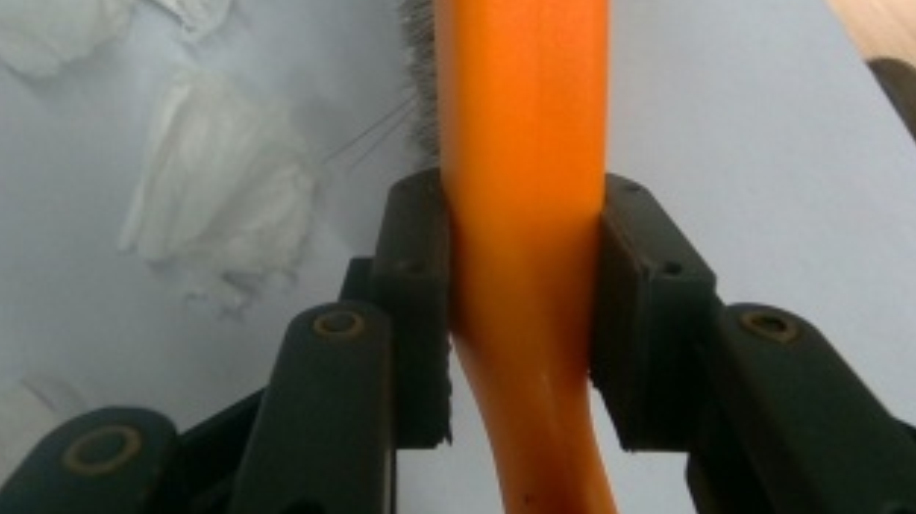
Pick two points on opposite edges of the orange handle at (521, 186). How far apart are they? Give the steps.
Actual size: about 2.2 cm
Edge pixels: (449, 188), (604, 185)
Size in the image = sqrt((604 - 449)^2 + (188 - 185)^2) = 155 px
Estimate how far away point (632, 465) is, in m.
0.182
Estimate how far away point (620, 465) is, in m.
0.181
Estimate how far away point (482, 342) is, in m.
0.092
